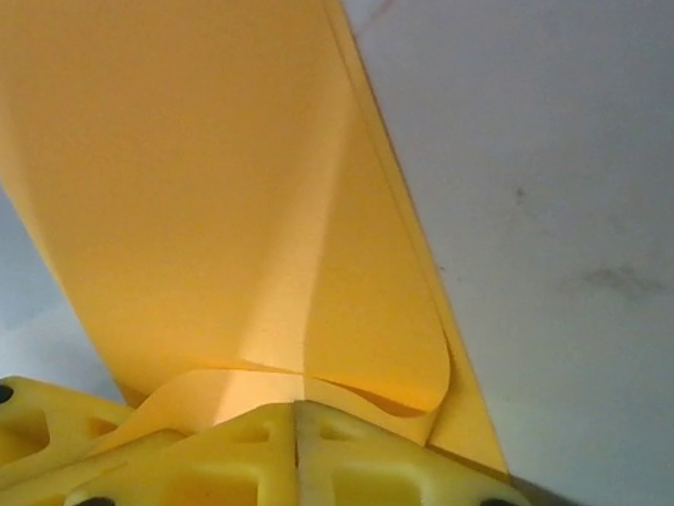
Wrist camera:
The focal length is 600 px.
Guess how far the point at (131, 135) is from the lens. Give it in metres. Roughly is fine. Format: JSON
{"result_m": 0.09}
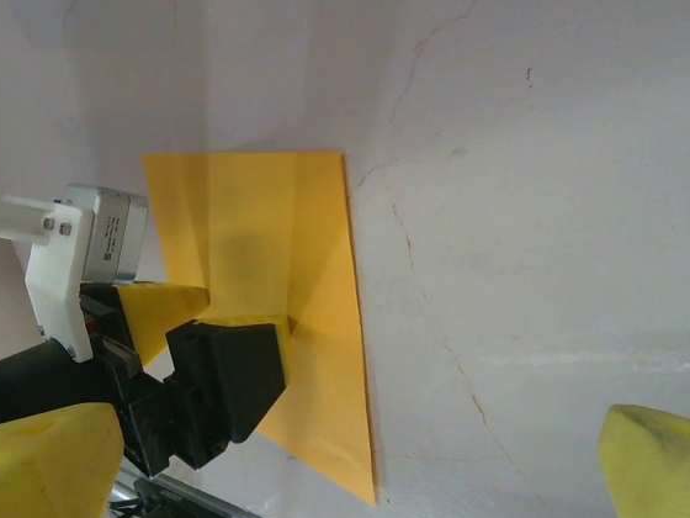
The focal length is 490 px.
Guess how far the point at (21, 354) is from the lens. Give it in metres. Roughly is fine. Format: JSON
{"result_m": 0.22}
